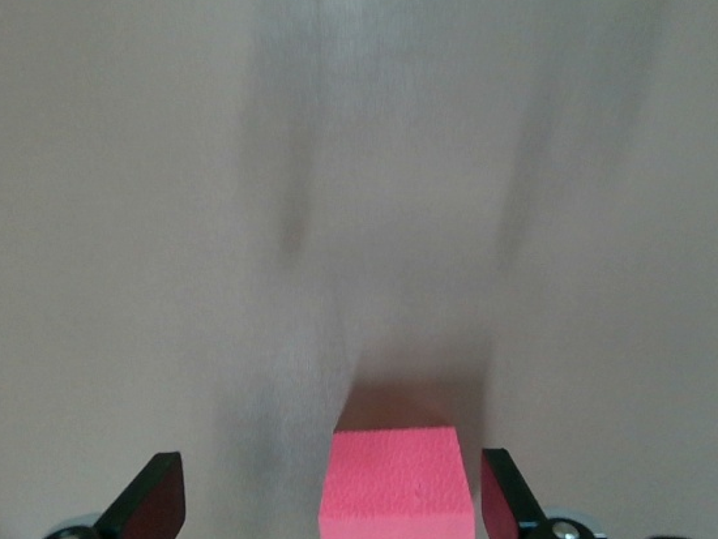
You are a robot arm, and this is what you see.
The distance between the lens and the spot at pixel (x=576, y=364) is 231mm.
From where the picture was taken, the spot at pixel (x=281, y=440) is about 251mm away.
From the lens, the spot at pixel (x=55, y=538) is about 103mm away.
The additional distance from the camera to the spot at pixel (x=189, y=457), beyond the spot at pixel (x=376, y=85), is 48mm.
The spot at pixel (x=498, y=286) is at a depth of 225mm.
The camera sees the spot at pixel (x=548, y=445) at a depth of 239mm.
